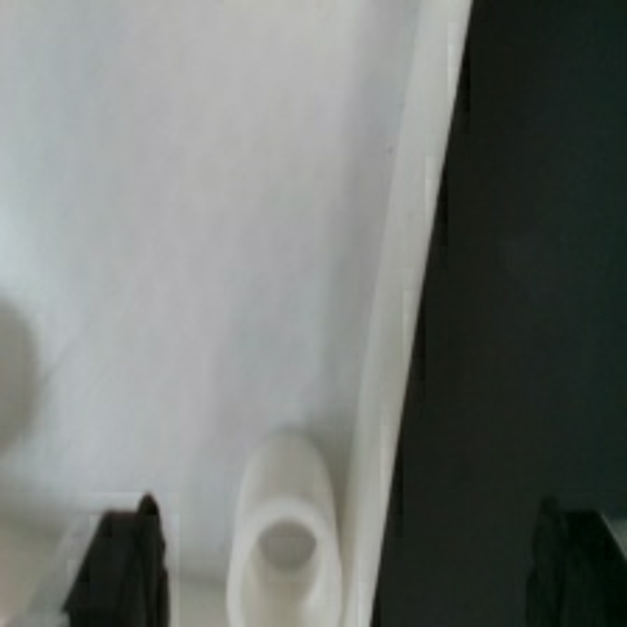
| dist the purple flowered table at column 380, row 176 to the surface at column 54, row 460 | Not visible |
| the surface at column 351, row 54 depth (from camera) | 13.5 centimeters |
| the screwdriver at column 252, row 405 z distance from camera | No screwdriver visible |
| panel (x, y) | column 197, row 253 |
